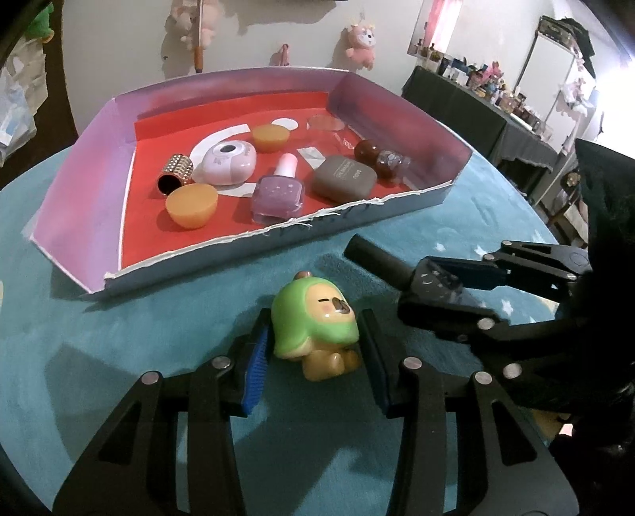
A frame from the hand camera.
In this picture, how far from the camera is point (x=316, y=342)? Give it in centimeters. 9.2 centimeters
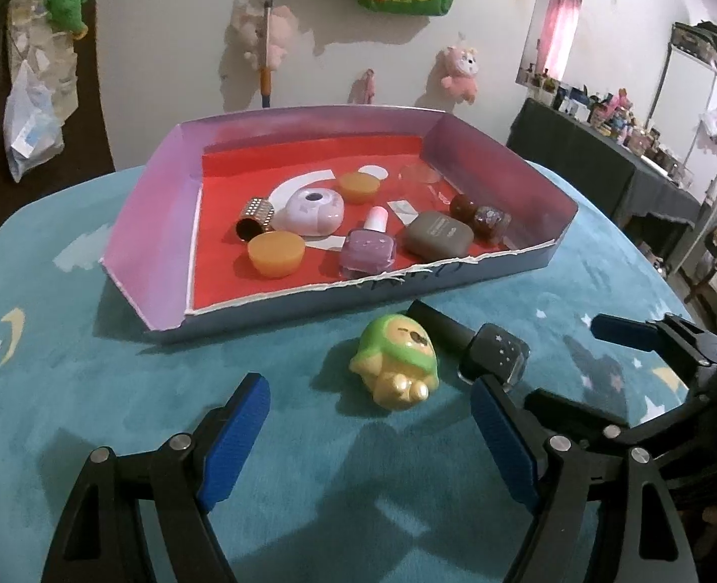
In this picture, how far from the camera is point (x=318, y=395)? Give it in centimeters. 15.1 centimeters
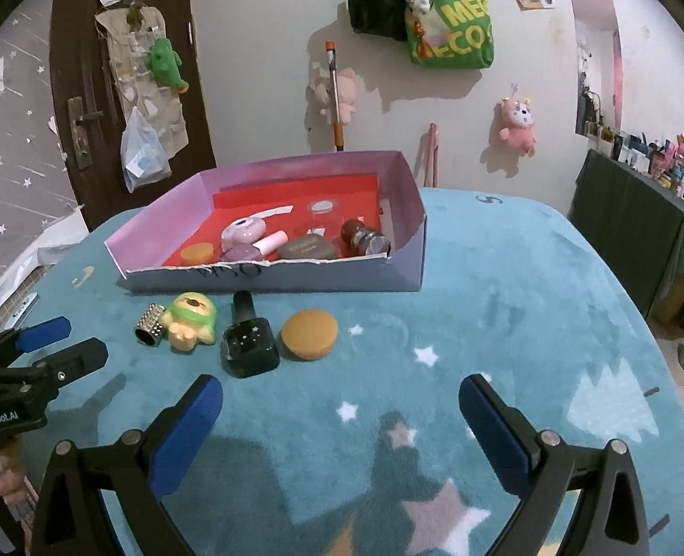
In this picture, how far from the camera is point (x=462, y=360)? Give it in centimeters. 17.0 centimeters
